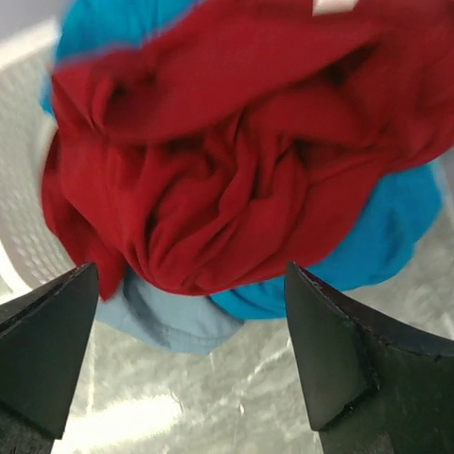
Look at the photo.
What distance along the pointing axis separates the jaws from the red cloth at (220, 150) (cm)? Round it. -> 10
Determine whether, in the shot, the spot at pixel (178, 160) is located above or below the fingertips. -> above
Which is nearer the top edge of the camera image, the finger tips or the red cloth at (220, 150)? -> the red cloth at (220, 150)
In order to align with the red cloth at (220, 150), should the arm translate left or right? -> right
